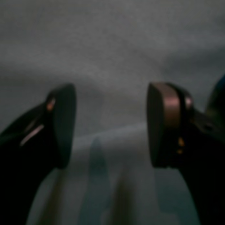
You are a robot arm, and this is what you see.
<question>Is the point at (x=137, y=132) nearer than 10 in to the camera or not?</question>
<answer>yep</answer>
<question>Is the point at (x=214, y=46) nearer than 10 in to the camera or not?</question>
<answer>yep</answer>
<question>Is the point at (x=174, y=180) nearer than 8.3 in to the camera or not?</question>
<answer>yep</answer>
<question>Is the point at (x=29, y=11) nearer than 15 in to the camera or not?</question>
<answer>yep</answer>
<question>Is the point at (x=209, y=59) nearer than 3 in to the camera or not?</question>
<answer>nope</answer>
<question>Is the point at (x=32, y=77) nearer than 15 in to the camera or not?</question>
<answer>yep</answer>
